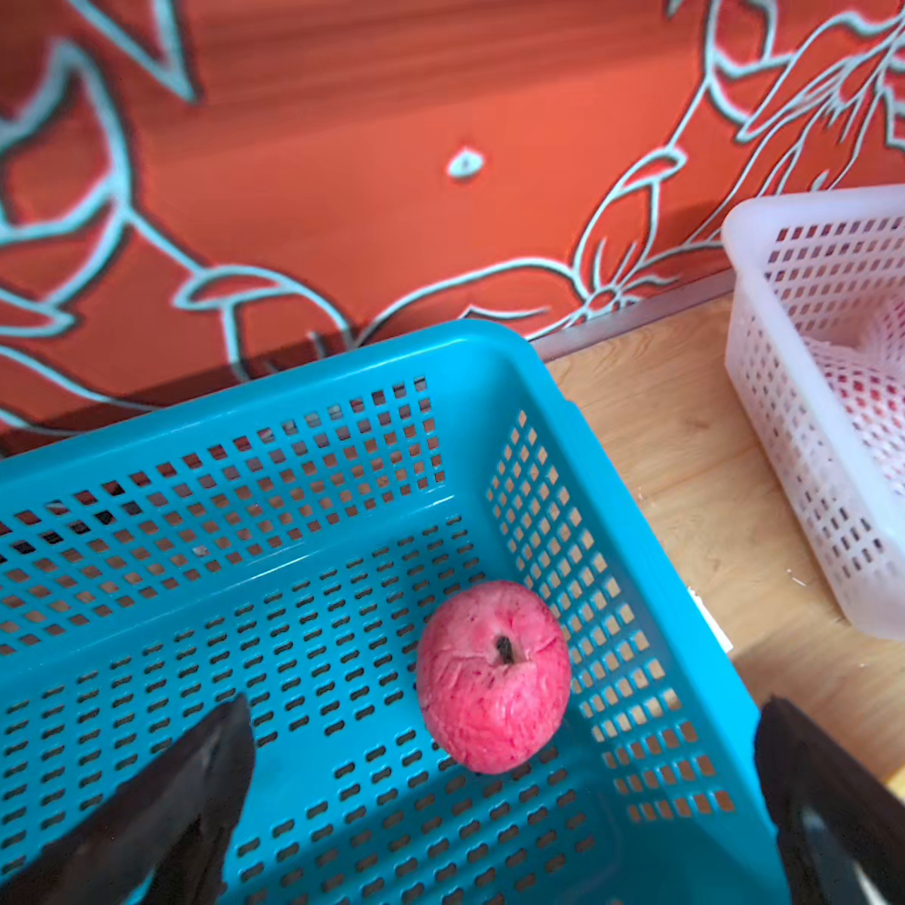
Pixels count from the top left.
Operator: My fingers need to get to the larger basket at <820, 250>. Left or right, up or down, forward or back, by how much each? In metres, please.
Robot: Shift 0.206 metres to the right, 0.041 metres up and 0.285 metres forward.
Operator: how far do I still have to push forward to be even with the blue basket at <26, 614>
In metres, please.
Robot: Approximately 0.112 metres.
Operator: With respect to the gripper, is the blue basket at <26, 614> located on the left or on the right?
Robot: It's left for the blue basket at <26, 614>.
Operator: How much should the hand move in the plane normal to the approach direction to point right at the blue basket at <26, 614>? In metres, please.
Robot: To center the blue basket at <26, 614> on the tool axis, the gripper moves 0.221 metres to the left and 0.086 metres down.
